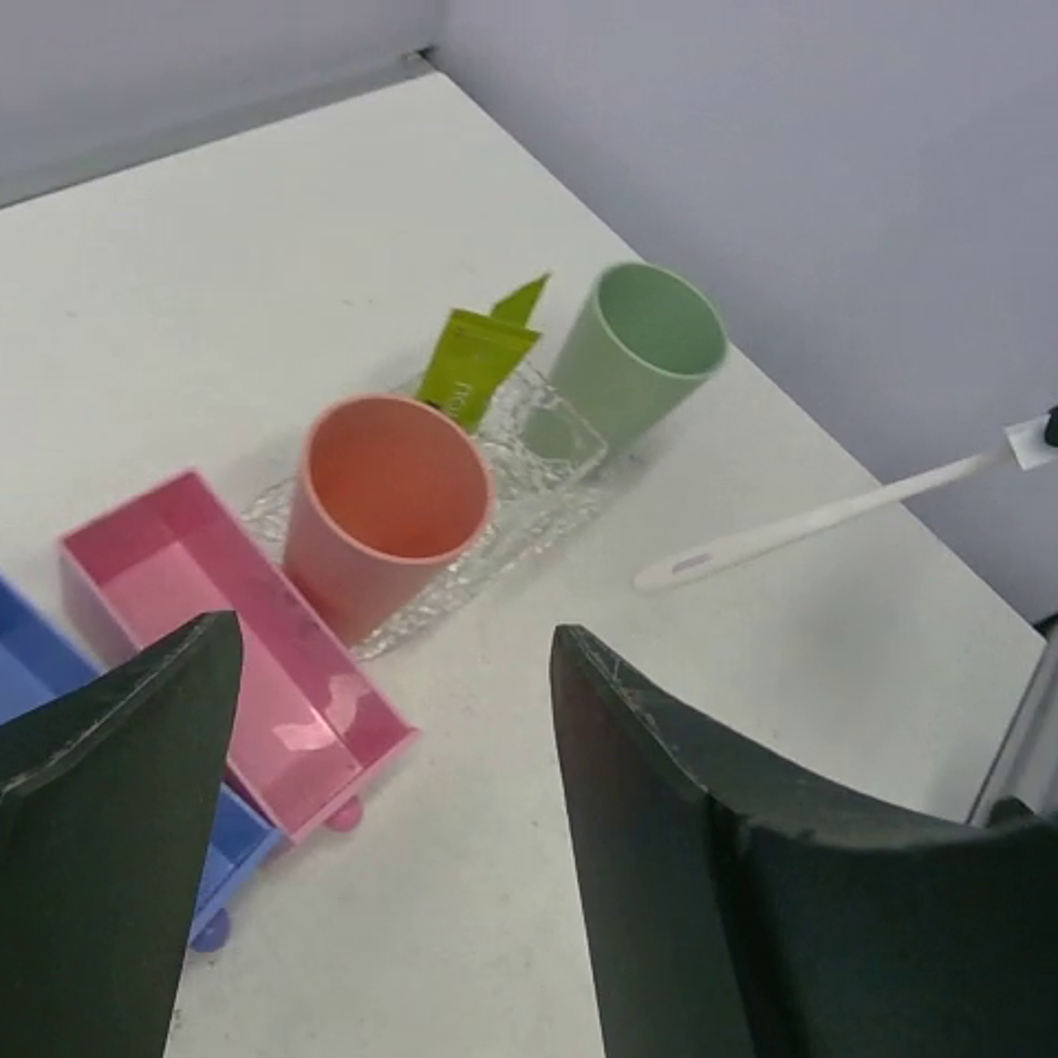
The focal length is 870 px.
What is the depth value of the thin white toothbrush at pixel column 1026, row 446 (inches)? Number only.
11.4
Measured side to side, is the green cup at pixel column 642, row 309 larger than 6.9 inches? Reply YES or NO.
NO
What's the range from the camera to the green cup at pixel column 642, row 309 (inches)? Number only.
21.0
